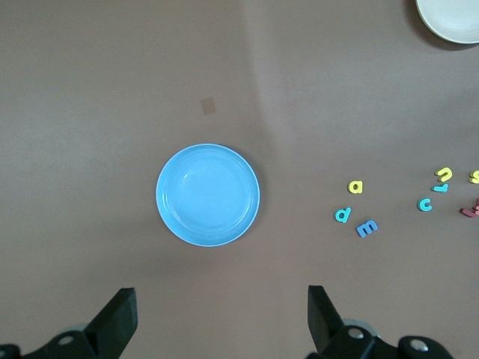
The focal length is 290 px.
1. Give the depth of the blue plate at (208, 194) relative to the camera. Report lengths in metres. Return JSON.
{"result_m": 0.571}
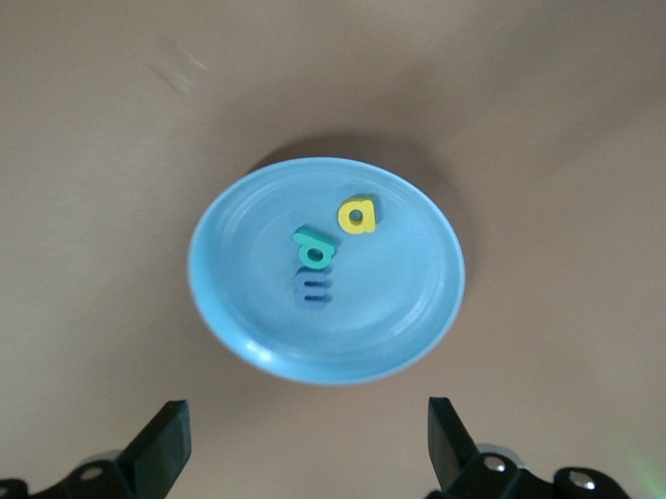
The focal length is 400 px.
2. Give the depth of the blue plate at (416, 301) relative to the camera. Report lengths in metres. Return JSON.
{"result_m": 0.316}
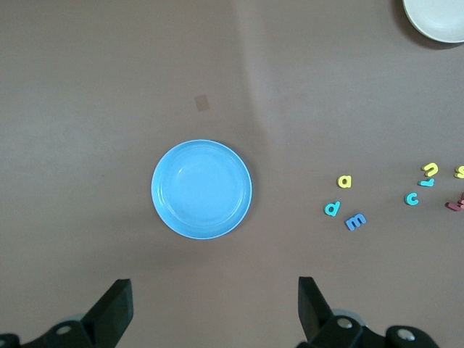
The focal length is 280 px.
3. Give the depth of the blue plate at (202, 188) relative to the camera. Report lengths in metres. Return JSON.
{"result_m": 0.572}
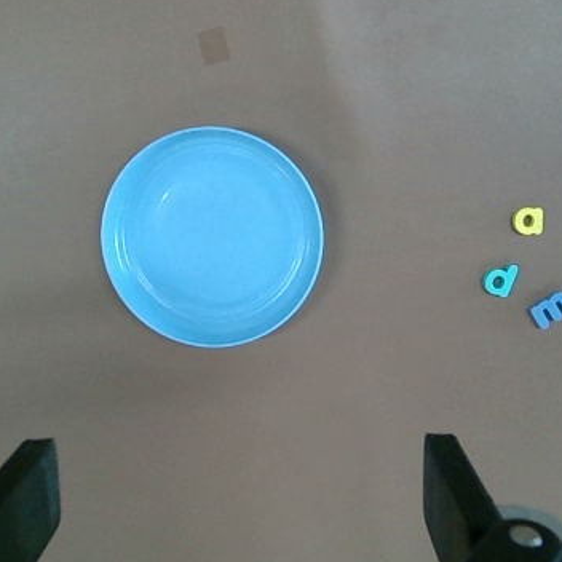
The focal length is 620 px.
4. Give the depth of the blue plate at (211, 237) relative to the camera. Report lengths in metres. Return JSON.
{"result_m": 0.569}
